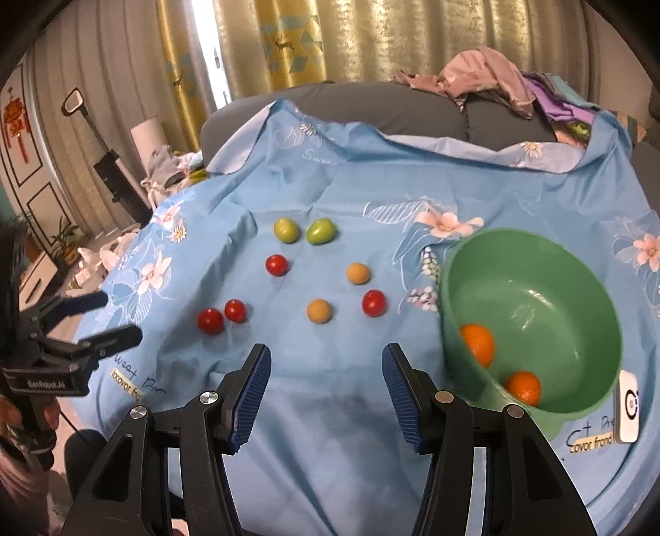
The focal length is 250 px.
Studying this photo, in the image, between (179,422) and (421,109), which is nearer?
(179,422)

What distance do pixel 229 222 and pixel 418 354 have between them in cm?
34.3

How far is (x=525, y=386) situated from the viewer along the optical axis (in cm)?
14.9

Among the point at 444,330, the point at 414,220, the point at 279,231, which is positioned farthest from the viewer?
the point at 279,231

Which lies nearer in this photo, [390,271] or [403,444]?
[403,444]

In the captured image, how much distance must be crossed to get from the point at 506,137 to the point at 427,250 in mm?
486

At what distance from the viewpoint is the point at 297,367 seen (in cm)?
23.7

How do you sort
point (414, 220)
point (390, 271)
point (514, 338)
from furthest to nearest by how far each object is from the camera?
point (414, 220) > point (390, 271) > point (514, 338)

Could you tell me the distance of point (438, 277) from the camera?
0.26 m

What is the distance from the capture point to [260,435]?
0.17m

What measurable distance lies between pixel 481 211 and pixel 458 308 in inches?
9.27

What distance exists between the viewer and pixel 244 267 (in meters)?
0.35

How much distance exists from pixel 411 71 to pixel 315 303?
1018 millimetres

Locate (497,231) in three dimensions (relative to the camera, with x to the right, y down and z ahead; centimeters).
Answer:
(18.0, -5.4, 22.5)

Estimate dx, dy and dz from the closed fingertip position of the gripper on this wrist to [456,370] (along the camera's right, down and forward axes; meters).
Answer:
(0.096, 0.030, 0.038)

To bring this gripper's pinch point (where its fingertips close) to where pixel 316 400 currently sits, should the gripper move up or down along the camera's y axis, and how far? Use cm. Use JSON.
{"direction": "down", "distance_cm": 5.7}

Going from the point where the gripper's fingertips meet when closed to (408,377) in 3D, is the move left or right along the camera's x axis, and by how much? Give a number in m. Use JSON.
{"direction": "right", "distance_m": 0.029}

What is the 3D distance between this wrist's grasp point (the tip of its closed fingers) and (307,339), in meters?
0.14

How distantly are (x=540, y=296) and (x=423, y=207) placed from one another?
0.21 meters

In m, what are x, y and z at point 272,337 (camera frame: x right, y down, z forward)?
(-0.061, 0.060, 0.267)

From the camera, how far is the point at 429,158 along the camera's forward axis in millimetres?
531

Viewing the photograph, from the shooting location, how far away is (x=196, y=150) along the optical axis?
3.433ft

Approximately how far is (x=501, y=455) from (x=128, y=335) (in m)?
0.21

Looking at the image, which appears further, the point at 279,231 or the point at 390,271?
the point at 279,231

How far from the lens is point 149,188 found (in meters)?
0.65

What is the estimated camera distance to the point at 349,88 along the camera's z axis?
52.9 centimetres

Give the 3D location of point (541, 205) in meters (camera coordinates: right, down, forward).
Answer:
(0.441, -0.160, 0.372)
